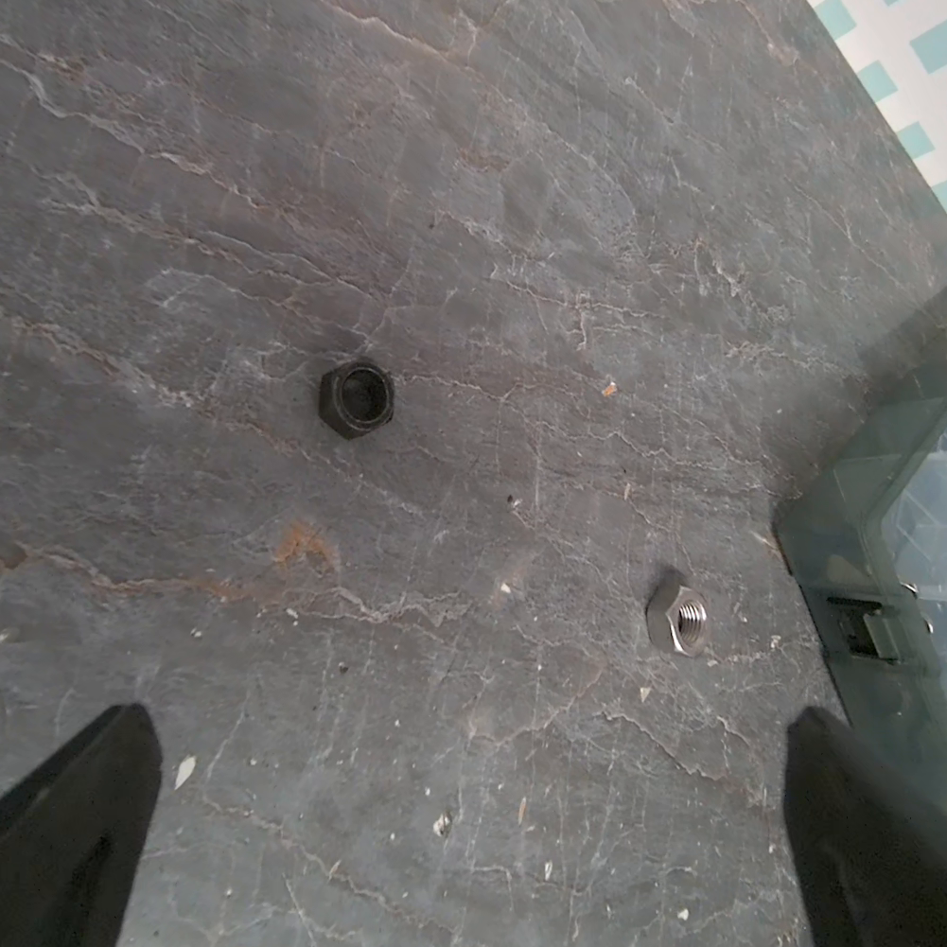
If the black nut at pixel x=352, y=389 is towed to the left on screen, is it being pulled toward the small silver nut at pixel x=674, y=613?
no

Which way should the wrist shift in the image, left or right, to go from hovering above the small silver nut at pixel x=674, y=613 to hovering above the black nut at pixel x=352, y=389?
left

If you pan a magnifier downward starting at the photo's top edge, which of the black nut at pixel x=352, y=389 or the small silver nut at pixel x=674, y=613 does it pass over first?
the black nut

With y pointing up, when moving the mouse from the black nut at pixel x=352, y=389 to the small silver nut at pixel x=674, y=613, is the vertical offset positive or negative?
negative

